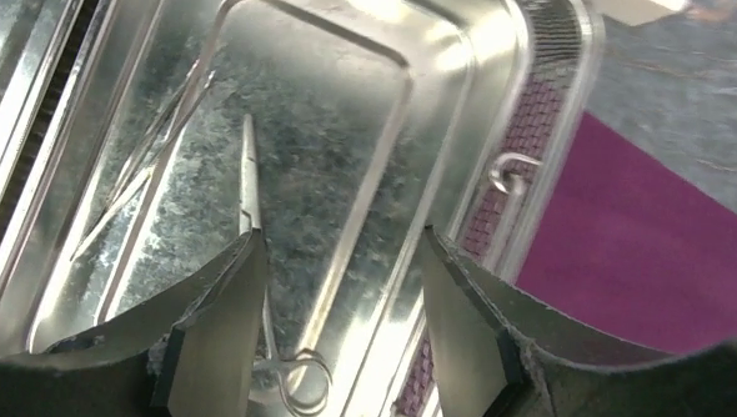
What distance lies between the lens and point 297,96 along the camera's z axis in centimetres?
24.1

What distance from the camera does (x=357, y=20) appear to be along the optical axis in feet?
0.79

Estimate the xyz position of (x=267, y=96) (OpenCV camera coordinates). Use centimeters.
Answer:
(-4.5, -5.0, 23.8)

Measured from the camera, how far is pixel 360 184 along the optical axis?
0.822 feet

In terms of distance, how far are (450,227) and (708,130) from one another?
0.18 m

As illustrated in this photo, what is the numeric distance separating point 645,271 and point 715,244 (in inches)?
1.77

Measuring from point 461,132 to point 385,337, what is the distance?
102mm

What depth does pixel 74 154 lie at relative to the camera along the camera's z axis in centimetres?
21.8

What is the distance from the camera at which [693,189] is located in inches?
11.65

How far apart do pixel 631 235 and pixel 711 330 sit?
0.245 feet

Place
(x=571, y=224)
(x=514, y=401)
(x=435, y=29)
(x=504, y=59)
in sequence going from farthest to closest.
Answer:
(x=571, y=224) → (x=435, y=29) → (x=504, y=59) → (x=514, y=401)

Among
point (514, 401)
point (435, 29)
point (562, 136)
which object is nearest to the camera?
point (514, 401)

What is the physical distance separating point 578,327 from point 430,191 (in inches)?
6.70

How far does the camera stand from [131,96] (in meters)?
0.23

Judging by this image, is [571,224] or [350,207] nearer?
[350,207]

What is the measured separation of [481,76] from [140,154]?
0.15 metres

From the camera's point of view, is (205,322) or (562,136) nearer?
(205,322)

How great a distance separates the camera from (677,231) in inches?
11.66

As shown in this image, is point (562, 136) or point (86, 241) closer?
point (562, 136)

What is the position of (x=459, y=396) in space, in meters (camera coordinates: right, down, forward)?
(0.017, 0.035, 0.102)

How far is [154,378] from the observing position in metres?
0.07

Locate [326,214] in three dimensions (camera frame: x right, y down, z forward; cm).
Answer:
(-1.9, 0.2, 24.9)

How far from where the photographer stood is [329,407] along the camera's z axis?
10.15 inches
